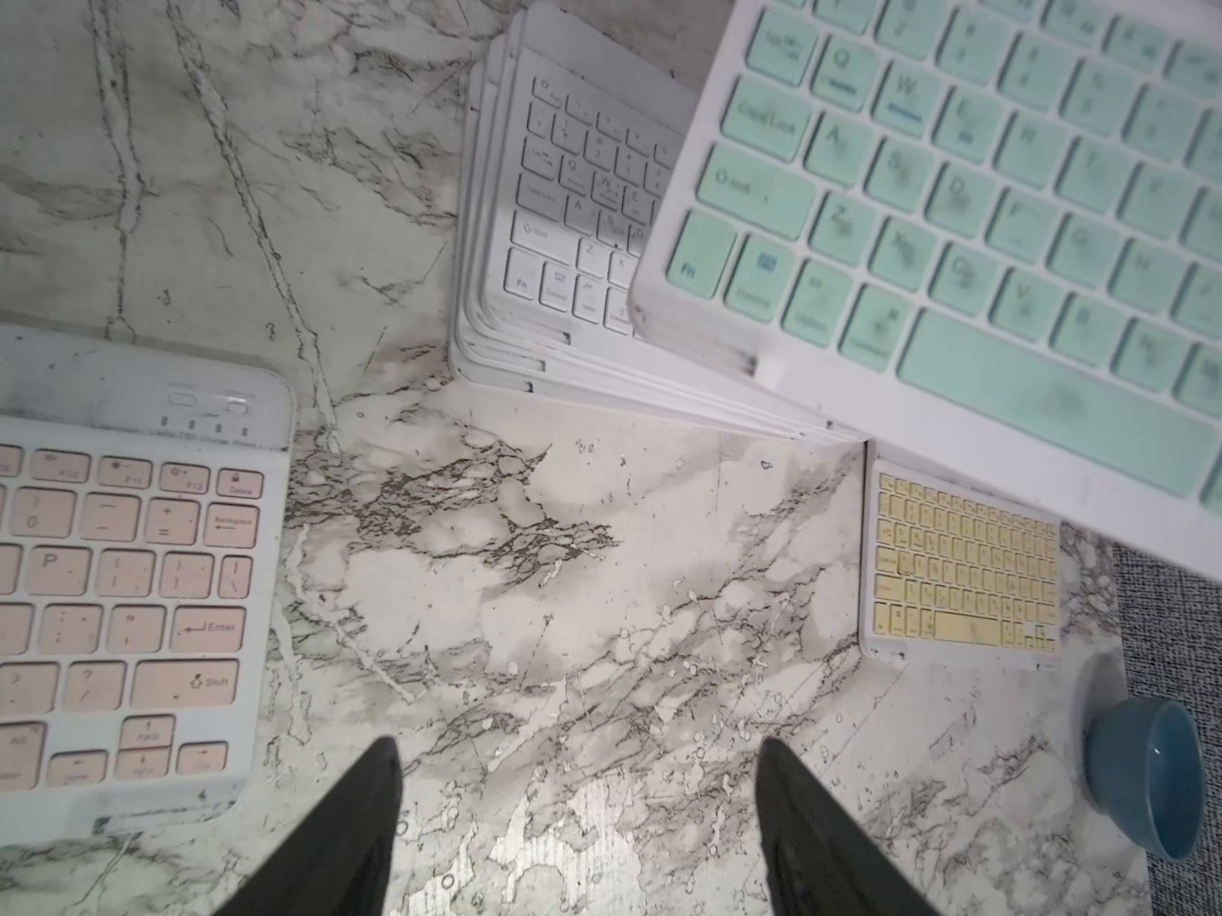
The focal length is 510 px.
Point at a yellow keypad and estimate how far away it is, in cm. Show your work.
Location: (965, 559)
Edges: (959, 642), (974, 499)
Size in the image = √((974 - 959)² + (642 - 499)²) = 144 px
Physical size ≈ 10.3 cm
Distance = focal length · physical size / size in the image = 510 · 10.3 / 144 = 36.5 cm
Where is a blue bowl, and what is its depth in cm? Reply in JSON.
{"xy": [1145, 761], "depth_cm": 39.9}
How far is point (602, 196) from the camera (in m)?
0.24
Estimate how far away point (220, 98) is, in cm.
19.4
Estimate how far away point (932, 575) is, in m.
0.36
